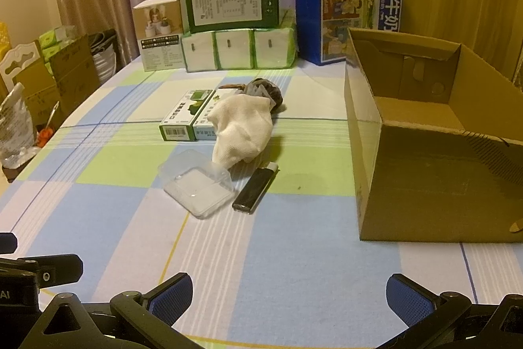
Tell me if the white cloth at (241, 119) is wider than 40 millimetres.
yes
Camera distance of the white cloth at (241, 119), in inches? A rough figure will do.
13 inches
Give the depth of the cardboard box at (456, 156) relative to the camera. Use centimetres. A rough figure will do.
21 centimetres
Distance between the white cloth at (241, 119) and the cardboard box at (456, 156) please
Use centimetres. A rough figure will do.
24 centimetres
